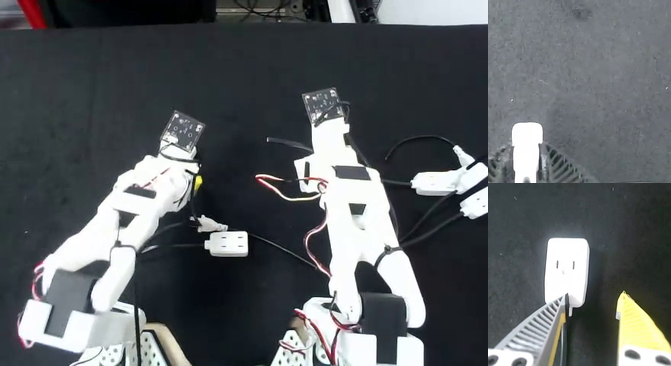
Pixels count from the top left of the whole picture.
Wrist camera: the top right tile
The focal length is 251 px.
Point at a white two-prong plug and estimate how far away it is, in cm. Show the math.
Location: (527, 147)
Opposite edges: (513, 157), (539, 157)
Apparent size = 539 - 513 = 26 px
True size ~ 1.3 cm
Distance from the camera = focal length * true size / apparent size = 251 * 1.3 / 26 = 12.6 cm
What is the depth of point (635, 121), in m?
0.174
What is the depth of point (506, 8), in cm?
16.8
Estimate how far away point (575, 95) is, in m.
0.170
